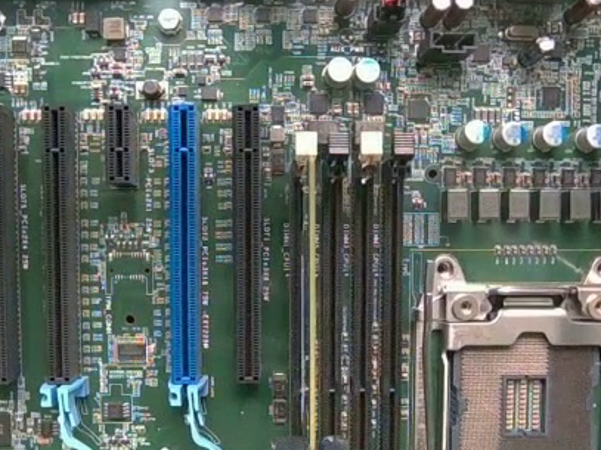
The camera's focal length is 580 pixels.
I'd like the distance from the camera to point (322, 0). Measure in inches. approximately 8.0in
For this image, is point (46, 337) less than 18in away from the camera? yes
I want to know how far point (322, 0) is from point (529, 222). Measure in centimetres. approximately 10.4cm
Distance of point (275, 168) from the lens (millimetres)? approximately 200mm
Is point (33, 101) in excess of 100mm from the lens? yes
